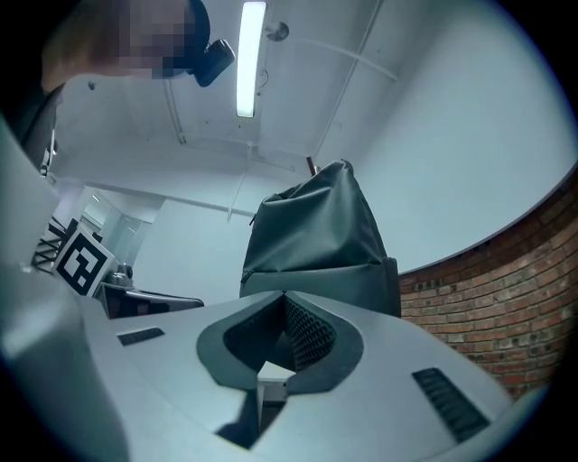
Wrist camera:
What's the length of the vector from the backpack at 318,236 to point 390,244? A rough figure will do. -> 1.1 metres
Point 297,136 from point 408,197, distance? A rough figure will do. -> 1.7 metres
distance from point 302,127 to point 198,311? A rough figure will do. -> 2.2 metres
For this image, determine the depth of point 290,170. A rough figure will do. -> 2.2 metres
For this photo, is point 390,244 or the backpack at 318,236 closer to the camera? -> the backpack at 318,236
